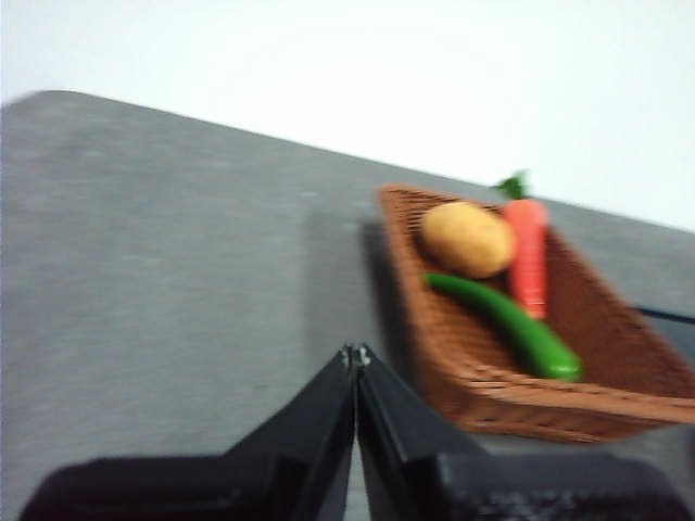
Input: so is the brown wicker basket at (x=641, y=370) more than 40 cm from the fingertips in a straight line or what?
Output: No
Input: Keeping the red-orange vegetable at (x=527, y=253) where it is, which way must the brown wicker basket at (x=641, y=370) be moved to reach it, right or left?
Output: left
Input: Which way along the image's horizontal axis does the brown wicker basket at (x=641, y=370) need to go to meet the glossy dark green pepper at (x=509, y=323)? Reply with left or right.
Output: left
